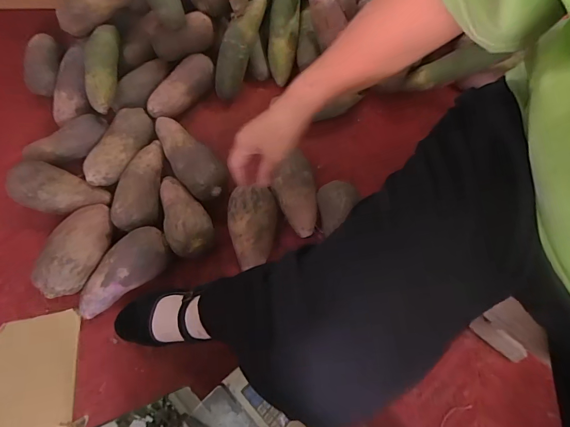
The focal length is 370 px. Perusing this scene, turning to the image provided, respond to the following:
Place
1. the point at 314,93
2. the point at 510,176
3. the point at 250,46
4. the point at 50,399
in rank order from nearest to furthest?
the point at 50,399
the point at 510,176
the point at 314,93
the point at 250,46

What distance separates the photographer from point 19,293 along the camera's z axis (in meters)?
0.659

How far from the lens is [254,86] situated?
77.4 centimetres

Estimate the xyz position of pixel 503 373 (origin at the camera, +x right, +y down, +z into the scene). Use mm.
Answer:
(350, 256, 592)

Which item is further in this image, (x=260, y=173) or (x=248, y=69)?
(x=248, y=69)

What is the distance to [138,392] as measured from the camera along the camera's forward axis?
59.2 centimetres

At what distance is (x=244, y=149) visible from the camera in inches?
17.34

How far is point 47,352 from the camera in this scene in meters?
0.275

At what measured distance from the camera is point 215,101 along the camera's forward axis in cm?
76.4

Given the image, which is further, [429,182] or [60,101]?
[60,101]

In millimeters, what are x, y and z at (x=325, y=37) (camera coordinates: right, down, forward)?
(77, -337, 706)

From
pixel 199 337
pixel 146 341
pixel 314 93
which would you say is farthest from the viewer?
pixel 146 341

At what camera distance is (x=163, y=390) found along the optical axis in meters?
0.600

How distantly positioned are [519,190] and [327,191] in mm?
360

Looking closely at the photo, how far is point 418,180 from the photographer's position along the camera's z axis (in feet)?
1.097

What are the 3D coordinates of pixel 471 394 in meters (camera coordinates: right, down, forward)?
(0.295, 0.288, 0.586)

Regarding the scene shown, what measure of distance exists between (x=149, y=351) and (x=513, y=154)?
59.6 cm

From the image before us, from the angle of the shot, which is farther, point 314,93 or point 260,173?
point 260,173

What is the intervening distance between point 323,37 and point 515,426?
739 mm

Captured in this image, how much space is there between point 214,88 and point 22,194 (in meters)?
0.397

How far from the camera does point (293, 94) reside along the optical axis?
384 mm

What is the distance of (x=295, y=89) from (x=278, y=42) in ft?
1.380

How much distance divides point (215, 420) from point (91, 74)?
1.996 feet
